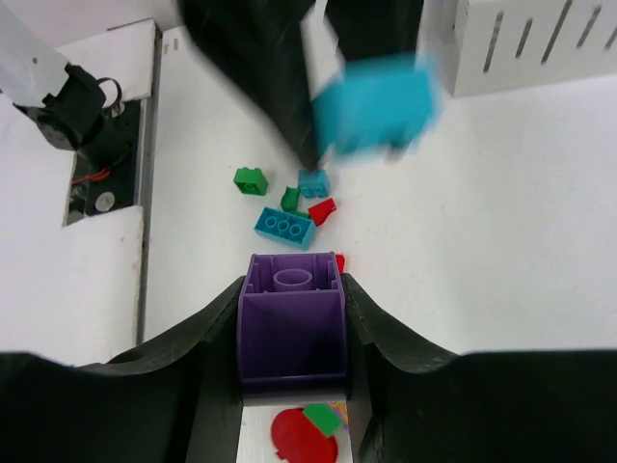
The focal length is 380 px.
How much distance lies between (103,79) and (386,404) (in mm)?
736

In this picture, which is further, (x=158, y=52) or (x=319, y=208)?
(x=158, y=52)

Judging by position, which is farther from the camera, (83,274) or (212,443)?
(83,274)

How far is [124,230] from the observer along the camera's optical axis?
509 millimetres

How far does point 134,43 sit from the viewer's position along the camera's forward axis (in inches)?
26.19

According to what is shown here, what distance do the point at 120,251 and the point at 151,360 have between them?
48.0cm

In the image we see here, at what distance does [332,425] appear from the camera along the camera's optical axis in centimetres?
33.5

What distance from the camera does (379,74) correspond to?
0.367ft

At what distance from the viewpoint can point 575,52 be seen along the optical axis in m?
0.412

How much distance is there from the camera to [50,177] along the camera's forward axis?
0.588 metres

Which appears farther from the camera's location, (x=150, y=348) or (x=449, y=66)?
(x=449, y=66)

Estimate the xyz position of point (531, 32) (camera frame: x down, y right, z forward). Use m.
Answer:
(-0.208, 0.228, 0.388)

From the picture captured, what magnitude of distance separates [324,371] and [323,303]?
20mm

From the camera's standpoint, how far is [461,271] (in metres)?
0.391

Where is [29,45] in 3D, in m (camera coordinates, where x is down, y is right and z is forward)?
(-0.196, -0.292, 0.392)

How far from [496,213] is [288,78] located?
14.00 inches

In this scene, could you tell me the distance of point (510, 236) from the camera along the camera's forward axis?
0.394m
